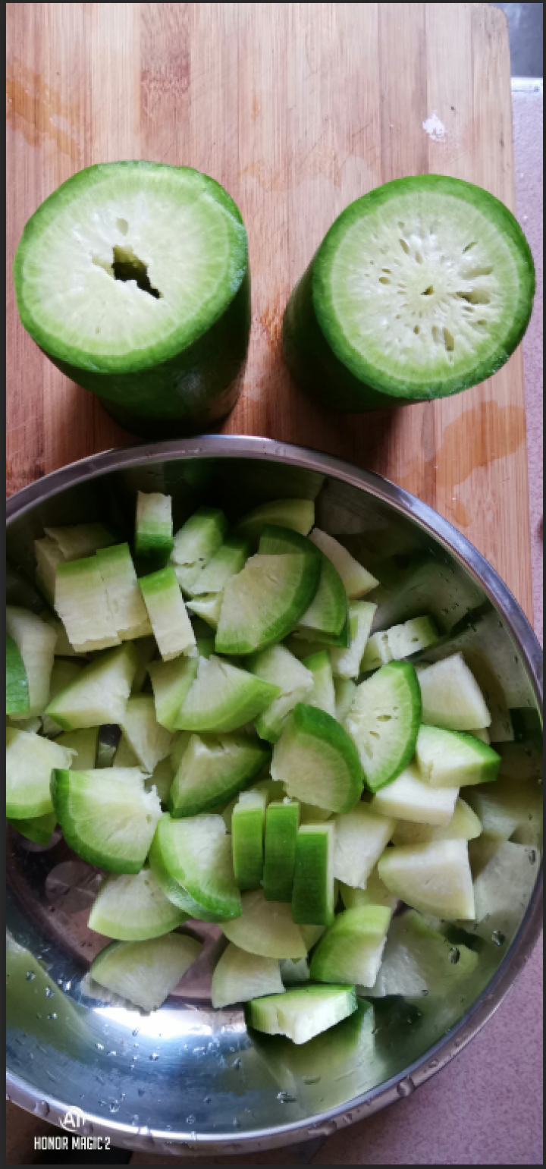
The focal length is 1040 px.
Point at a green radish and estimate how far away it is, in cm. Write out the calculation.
Location: (140, 293)
Opposite edges: (92, 166), (194, 430)
Apparent size = √((194 − 92)² + (430 − 166)²) = 283 px
True size ≈ 9.3 cm
Depth = focal length × true size ÷ apparent size = 1040 × 9.3 ÷ 283 = 34.2 cm
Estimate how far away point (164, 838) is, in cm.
43.5
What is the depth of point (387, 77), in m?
0.456
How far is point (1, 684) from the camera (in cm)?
42.9
